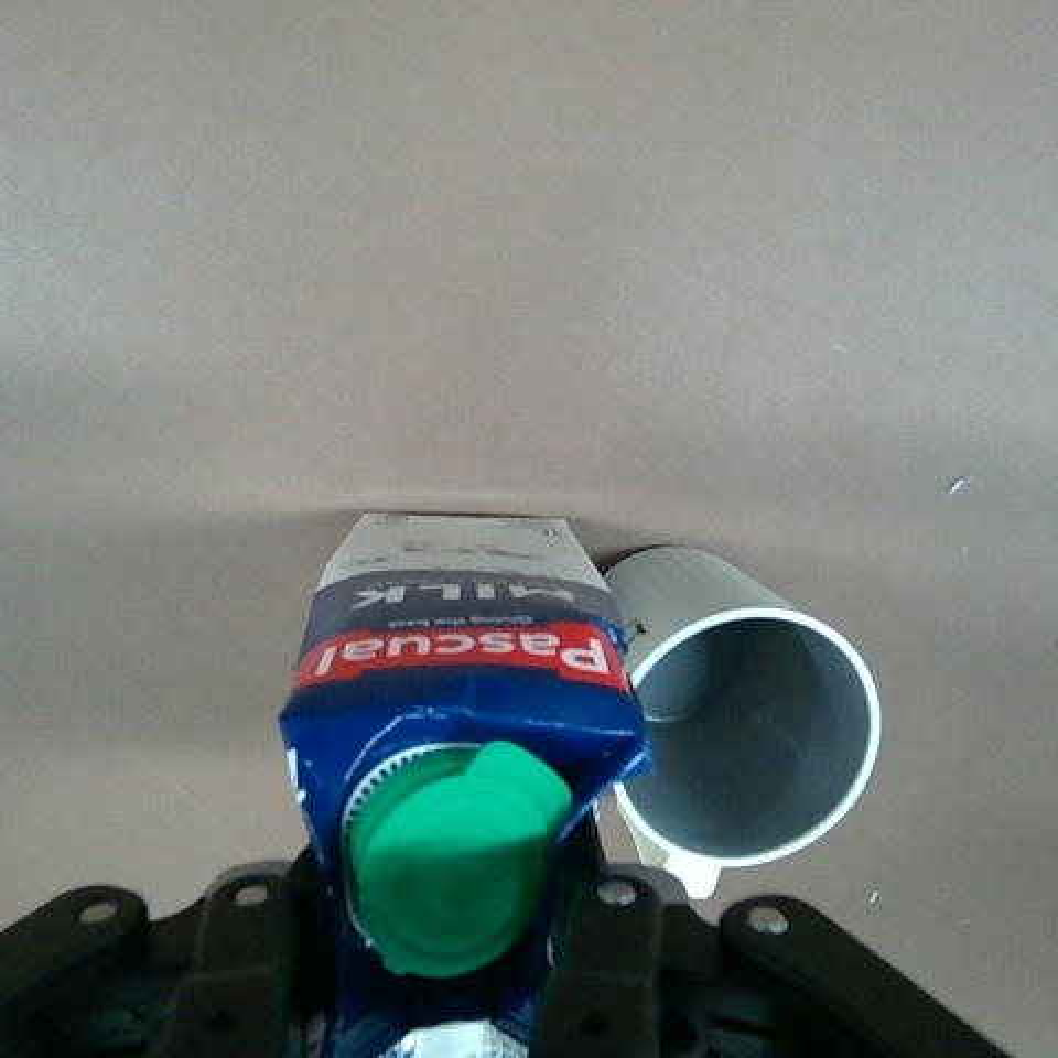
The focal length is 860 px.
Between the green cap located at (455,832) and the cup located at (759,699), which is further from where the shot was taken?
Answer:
cup
